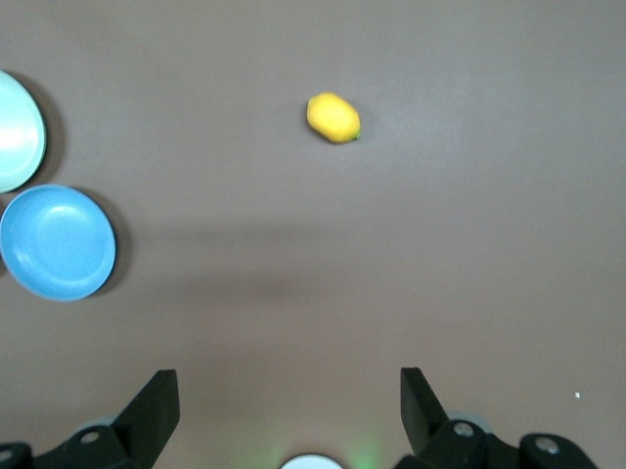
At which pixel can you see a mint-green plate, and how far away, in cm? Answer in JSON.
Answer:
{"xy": [16, 128], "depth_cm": 62.1}

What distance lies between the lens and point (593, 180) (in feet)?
1.970

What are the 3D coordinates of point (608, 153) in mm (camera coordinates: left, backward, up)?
(-464, -592, 130)

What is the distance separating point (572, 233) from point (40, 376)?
98.8cm

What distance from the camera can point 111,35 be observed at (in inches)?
23.46

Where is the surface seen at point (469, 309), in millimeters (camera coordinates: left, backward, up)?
(-264, -648, -126)

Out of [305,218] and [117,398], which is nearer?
[305,218]

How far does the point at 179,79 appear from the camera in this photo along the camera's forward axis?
603mm

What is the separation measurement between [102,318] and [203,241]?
0.244 meters

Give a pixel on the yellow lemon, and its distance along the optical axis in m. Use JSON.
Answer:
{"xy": [335, 117], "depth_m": 0.556}

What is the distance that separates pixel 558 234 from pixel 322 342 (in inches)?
17.19

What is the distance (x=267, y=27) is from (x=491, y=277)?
1.782ft

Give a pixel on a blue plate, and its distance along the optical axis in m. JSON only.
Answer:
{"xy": [57, 242], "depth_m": 0.652}

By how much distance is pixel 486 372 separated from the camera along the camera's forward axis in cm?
66.8

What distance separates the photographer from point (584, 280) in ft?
2.066

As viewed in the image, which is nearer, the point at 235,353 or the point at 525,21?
the point at 525,21

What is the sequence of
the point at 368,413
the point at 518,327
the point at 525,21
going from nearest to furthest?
the point at 525,21 < the point at 518,327 < the point at 368,413

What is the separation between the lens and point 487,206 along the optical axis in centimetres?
61.6

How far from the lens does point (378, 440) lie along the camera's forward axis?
2.302ft

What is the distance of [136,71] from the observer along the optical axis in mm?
604
